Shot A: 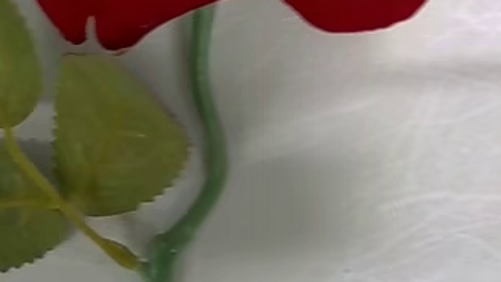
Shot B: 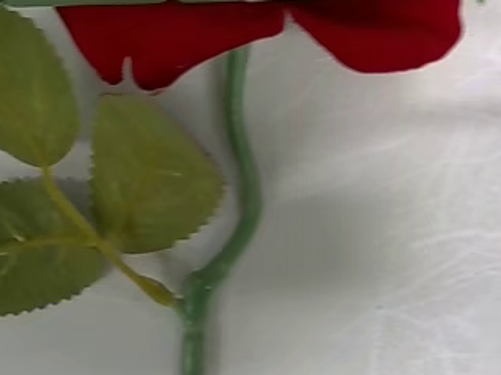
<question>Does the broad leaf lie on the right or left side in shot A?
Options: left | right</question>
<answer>left</answer>
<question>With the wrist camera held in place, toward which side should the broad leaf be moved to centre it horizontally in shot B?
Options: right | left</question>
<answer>right</answer>
